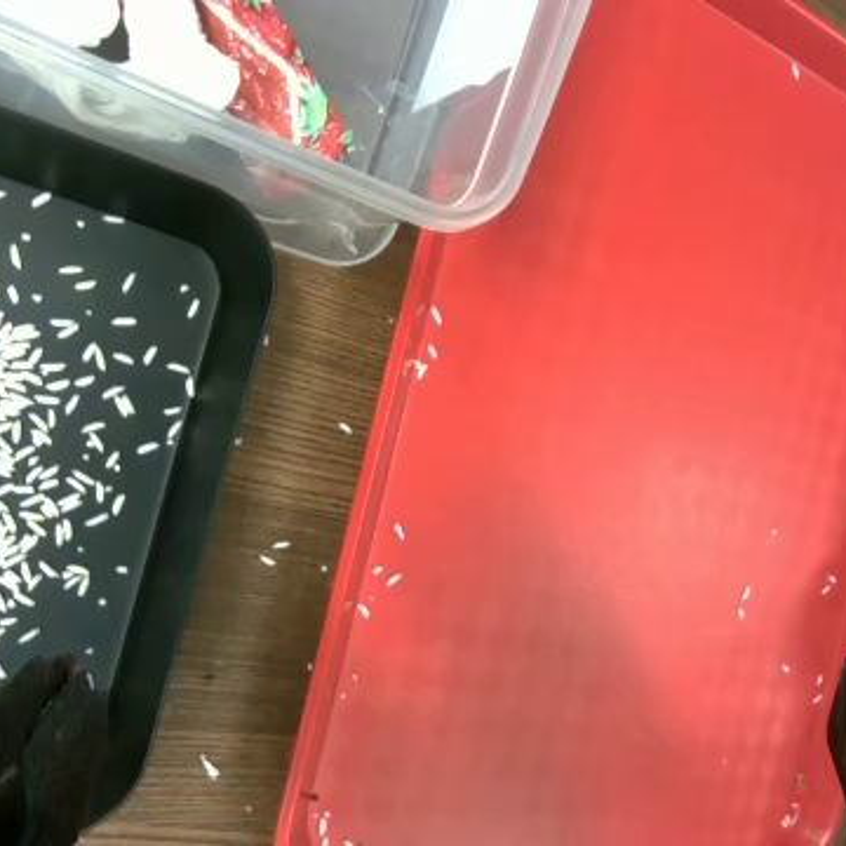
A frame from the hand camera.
At what distance from the camera does the tray at (649, 447) appear (inches)?
13.0
My fingers vs the tray at (649, 447): how far apart, left to right (inches)?
right 3.1
